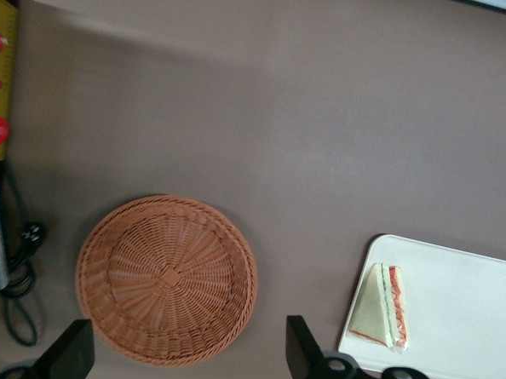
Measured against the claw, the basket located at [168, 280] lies left.
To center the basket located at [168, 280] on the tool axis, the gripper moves 103 millimeters left and 140 millimeters down.
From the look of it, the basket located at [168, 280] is 575 millimeters from the camera.
